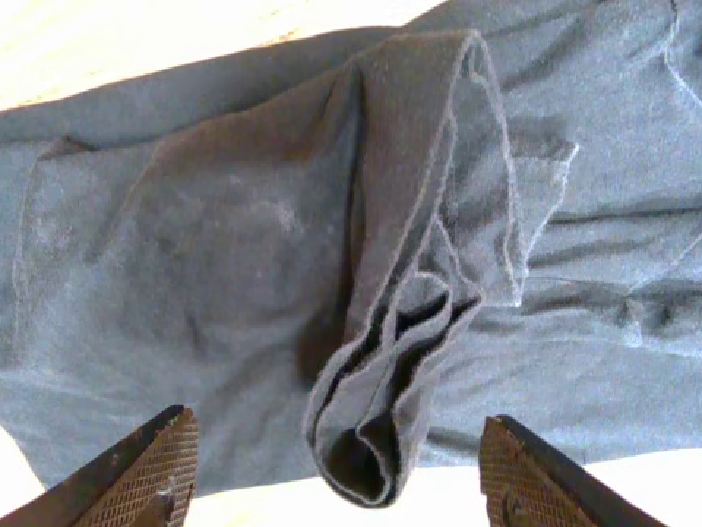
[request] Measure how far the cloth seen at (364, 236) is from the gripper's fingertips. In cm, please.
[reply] 7
